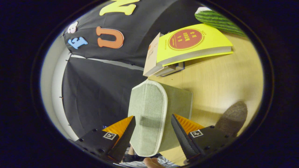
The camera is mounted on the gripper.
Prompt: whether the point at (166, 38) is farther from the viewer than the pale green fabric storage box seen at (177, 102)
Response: Yep.

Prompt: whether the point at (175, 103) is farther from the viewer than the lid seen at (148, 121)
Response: Yep.

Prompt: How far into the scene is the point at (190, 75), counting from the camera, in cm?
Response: 27.4 centimeters.

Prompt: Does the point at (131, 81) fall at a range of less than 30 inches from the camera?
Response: Nope.

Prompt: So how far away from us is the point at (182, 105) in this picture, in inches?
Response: 8.2 inches.

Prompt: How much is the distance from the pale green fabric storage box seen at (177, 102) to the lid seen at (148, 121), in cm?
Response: 9.9 centimeters.

